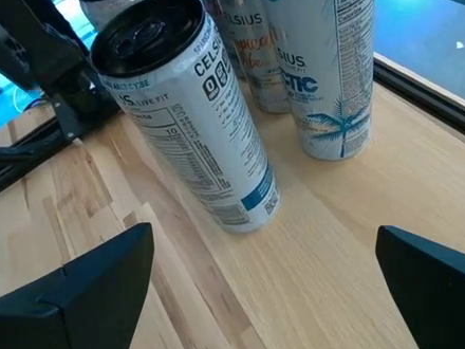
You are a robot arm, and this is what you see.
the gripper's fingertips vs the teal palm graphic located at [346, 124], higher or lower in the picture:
lower
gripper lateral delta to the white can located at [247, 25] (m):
0.007 left
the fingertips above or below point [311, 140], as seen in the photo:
below
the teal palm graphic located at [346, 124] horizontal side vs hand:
right
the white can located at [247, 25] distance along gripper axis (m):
0.161
